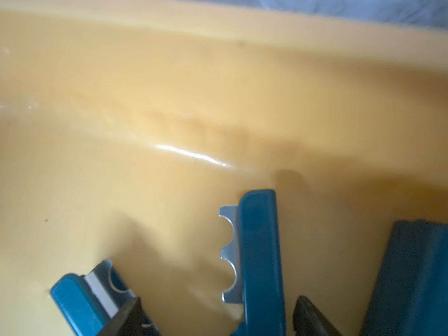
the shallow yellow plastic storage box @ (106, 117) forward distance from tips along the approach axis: 6 cm.
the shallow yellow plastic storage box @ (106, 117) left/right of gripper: Left.
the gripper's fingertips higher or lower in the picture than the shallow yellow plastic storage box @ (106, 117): Lower.
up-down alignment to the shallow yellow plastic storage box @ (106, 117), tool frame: Up: 7 cm.
